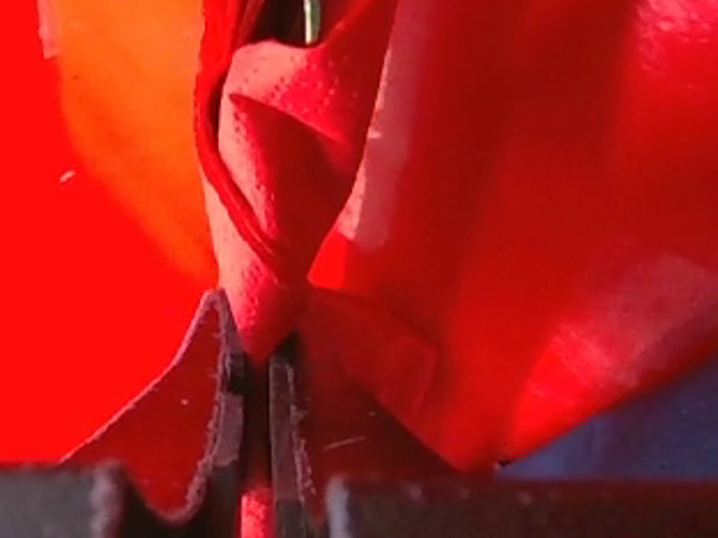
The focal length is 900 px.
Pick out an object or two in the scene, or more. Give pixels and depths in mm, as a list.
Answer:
- red paper napkin [293,150]: 106 mm

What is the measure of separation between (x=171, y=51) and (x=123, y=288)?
0.10 metres

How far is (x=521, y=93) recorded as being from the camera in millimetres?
133

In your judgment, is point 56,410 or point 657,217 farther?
point 56,410

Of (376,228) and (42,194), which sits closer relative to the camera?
(376,228)

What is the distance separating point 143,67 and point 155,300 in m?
0.08

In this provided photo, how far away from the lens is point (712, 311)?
0.13m

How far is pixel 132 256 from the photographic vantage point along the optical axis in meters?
0.29

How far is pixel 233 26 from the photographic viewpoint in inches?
4.02

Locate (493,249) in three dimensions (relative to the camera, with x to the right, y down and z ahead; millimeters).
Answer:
(22, -3, 154)

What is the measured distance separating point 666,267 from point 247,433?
0.213 feet

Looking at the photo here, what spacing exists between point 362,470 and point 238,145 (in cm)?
4.4

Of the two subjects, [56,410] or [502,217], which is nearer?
[502,217]

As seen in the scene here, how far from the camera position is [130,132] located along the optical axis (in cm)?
25.1

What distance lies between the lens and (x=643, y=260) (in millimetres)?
132

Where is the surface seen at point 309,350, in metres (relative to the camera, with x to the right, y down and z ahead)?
(-0.006, 0.010, 0.113)

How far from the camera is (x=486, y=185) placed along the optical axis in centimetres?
14.8

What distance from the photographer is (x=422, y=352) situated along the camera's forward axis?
16.8cm
